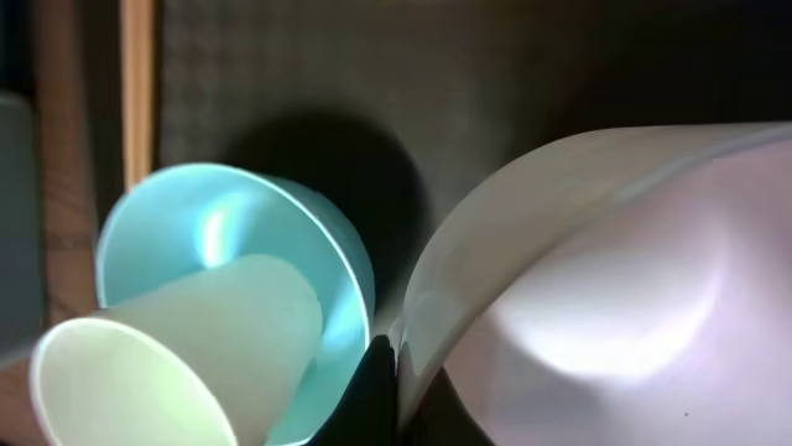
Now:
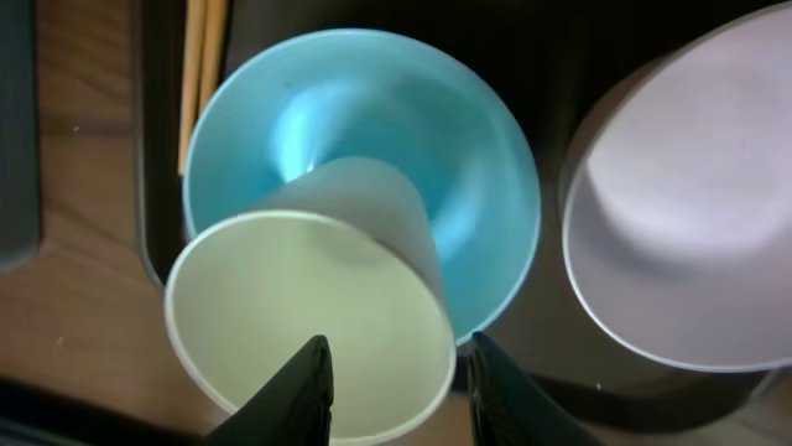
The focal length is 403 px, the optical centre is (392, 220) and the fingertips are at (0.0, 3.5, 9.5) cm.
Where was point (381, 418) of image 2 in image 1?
out of view
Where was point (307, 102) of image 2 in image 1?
[217, 209]
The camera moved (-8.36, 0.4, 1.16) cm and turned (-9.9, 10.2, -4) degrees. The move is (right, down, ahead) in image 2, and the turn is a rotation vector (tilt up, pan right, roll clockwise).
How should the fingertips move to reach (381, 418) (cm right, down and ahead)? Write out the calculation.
In image 1: out of view, so can't triangulate
Depth ≈ 11.2 cm
Right of the camera = (x - centre x) * depth / focal length = (381 - 392) * 11.2 / 403 = -0.3 cm
Down from the camera = (y - centre y) * depth / focal length = (418 - 220) * 11.2 / 403 = 5.5 cm
Offset = (right, down, depth) - fingertips = (-0.3, 5.5, 11.2) - (0.0, 3.5, 9.5) = (-0.3, 2.0, 1.7) cm
If I closed now, would that point be between the fingertips? no
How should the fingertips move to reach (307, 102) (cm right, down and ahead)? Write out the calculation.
In image 1: (217, 209)
Lens distortion: small
Corrected for the turn = (217, 209) rotated by (9.9, -10.2, 4) degrees = (122, 117)
Disparity in x = 122 - 307 = -185 px
Pixels from centre = 122 - 392 = -270 px
Depth = (focal length * move right - pixels from centre * move ahead) / disparity = (403 * (-8.36) - (-270) * 1.16) / (-185) = (-3369.08 - (-313.2)) / (-185) = -3055.88 / (-185) = 16.5 cm
Right of the camera = (x - centre x) * depth / focal length = (307 - 392) * 16.5 / 403 = -3.5 cm
Down from the camera = (y - centre y) * depth / focal length = (102 - 220) * 16.5 / 403 = -4.8 cm
Offset = (right, down, depth) - fingertips = (-3.5, -4.8, 16.5) - (0.0, 3.5, 9.5) = (-3.5, -8.3, 7.0) cm
If I closed now, would that point be between the fingertips? no
